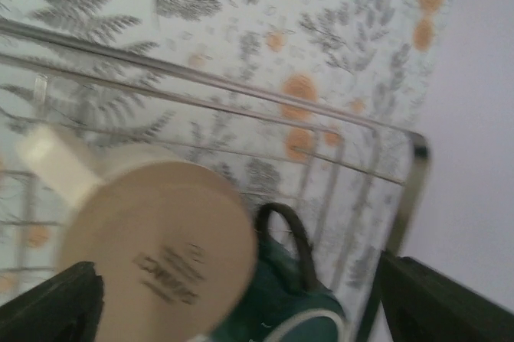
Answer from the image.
Operator: Please identify whether the dish rack at x=408, y=197 or the dark green mug at x=281, y=304 is closer to the gripper's fingertips.
Robot: the dark green mug
Operator: If I jog the gripper right, will it be heading toward the cream mug at x=159, y=242? (Y/N)
Robot: N
Operator: does moving the dish rack at x=408, y=197 to the cream mug at x=159, y=242 mean bringing it closer to the camera or farther from the camera?
Robot: closer
